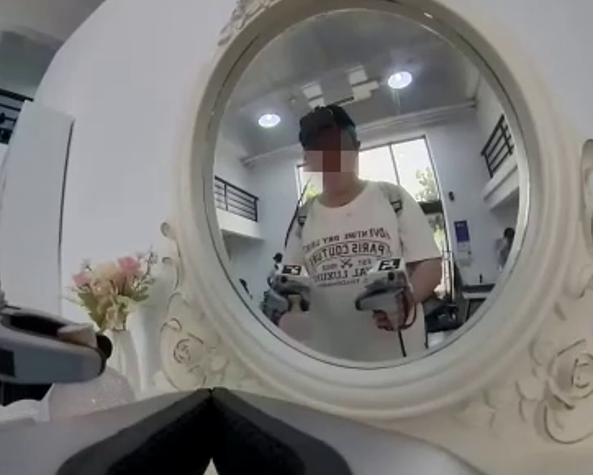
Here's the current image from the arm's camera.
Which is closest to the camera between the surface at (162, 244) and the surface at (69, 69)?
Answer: the surface at (162, 244)
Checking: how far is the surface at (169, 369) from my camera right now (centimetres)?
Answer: 35.9 centimetres
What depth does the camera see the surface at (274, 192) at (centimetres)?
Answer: 38.7 centimetres
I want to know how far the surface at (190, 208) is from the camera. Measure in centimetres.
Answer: 38.2 centimetres
